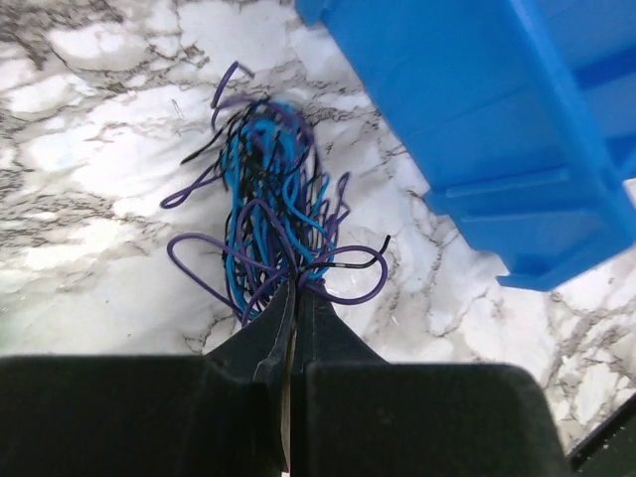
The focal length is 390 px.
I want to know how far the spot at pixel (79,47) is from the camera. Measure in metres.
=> about 0.178 metres
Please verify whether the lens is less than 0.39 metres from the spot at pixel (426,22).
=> yes
